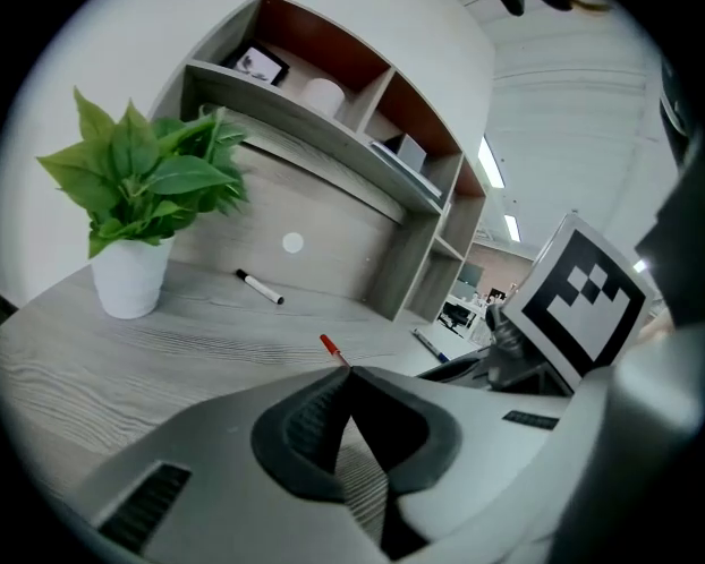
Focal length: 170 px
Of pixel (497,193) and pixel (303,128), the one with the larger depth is pixel (497,193).
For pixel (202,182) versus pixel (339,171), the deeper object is pixel (339,171).
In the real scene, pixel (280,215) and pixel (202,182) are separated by 26 centimeters, point to point.
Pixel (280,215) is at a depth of 36 centimeters.
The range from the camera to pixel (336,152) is 30 centimeters.
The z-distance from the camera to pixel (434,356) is 36 centimeters.
